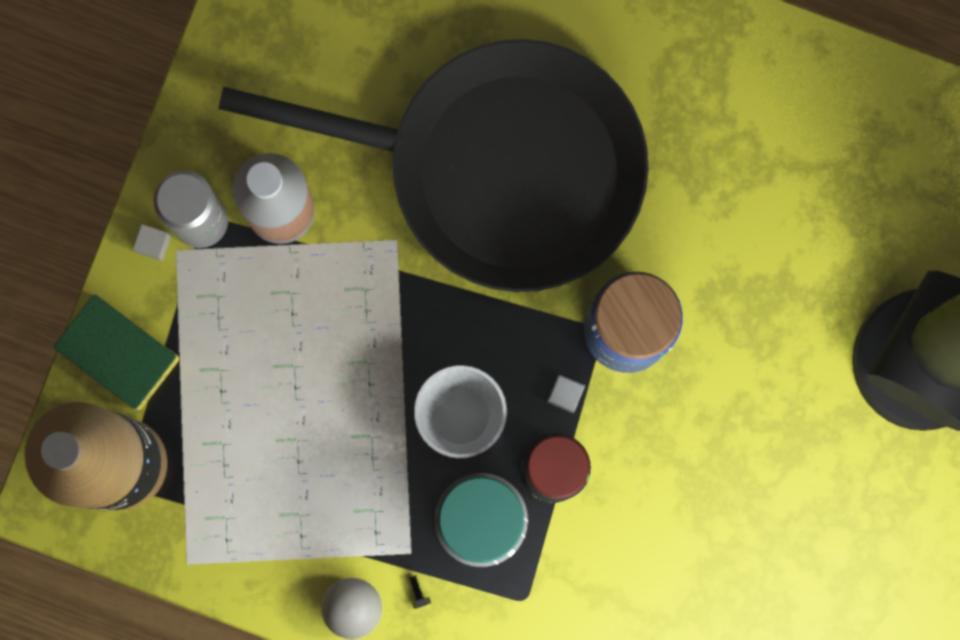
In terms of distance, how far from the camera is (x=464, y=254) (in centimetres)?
209.3

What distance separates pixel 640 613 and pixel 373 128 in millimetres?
518

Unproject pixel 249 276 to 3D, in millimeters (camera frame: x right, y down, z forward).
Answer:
(-219, -41, 2097)

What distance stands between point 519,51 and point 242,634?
0.946m

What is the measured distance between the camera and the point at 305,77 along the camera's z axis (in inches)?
83.36

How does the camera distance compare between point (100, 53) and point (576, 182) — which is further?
point (100, 53)

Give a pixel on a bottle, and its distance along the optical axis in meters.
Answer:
[274, 198], 1.950 meters

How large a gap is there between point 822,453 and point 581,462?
0.896ft

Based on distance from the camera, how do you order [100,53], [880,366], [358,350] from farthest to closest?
[100,53], [358,350], [880,366]

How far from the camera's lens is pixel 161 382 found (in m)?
2.084

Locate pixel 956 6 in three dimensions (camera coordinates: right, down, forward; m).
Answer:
(0.601, -0.396, 2.786)

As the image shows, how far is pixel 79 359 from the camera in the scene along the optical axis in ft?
6.764

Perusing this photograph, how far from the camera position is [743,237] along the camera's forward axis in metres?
2.104

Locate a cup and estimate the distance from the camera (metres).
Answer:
(460, 411), 2.082 metres

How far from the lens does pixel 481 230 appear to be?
6.888 ft

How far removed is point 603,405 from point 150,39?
97.1 cm

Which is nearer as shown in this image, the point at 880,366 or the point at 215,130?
the point at 880,366

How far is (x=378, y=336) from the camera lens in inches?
82.38

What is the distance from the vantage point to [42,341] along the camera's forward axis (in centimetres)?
273.7
